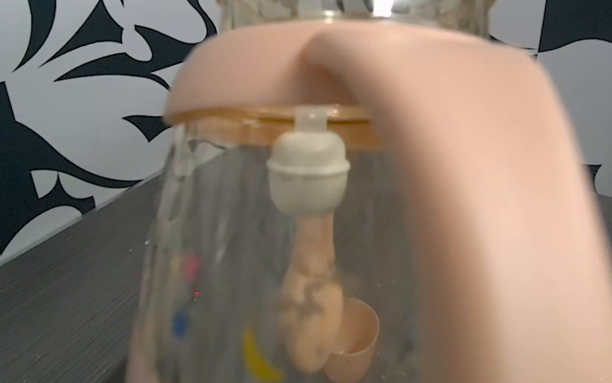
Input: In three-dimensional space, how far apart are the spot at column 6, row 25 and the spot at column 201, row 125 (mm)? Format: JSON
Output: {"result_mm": 580}
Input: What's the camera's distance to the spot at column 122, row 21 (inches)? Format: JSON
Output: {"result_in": 25.1}
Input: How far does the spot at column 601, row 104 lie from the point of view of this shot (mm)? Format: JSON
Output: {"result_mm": 664}
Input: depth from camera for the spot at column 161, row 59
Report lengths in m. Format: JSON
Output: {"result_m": 0.712}
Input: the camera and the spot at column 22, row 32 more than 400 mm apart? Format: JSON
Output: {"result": true}
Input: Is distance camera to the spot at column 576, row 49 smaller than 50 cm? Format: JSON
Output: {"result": false}
